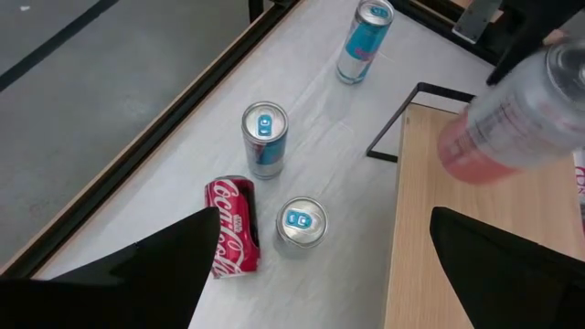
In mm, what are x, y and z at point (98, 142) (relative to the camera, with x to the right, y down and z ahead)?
(-885, -114, 1318)

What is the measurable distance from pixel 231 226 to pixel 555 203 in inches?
13.93

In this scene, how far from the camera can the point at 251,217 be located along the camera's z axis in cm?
37.2

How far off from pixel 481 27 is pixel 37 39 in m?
1.93

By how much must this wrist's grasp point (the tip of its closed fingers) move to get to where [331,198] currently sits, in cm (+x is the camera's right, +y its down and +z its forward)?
(4.4, 2.8, 33.4)

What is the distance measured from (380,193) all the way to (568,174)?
8.53 inches

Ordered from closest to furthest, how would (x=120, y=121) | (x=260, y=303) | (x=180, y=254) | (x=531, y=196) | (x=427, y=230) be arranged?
(x=180, y=254)
(x=427, y=230)
(x=531, y=196)
(x=260, y=303)
(x=120, y=121)

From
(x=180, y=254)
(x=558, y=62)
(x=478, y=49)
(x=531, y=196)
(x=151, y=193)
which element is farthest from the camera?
(x=478, y=49)

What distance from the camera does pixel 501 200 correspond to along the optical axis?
1.000 feet

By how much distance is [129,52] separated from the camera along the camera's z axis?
1.49 meters

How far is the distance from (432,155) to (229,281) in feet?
0.97

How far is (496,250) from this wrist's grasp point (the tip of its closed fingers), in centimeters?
5.4

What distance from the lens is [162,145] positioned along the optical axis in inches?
17.58

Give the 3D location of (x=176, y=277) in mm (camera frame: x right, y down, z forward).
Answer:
(-31, 29, 78)

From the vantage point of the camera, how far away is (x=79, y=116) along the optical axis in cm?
135.4

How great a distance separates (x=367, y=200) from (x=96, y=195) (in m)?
0.39

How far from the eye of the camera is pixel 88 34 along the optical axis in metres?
1.51

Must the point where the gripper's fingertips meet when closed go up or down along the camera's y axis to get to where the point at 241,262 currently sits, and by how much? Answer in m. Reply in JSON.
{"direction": "down", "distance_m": 0.091}

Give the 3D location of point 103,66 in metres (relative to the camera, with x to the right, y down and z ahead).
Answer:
(-0.949, -0.502, 1.453)

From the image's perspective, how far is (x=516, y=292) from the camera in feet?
0.22

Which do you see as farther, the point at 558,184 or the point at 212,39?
the point at 212,39

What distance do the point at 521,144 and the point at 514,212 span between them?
6.07 inches

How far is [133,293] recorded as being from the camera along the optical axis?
6.1cm

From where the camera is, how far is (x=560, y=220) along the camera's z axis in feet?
0.99

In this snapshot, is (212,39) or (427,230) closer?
(427,230)

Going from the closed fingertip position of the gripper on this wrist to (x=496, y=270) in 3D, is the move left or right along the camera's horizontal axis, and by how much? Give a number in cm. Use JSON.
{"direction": "right", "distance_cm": 4.1}

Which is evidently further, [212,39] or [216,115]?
[212,39]
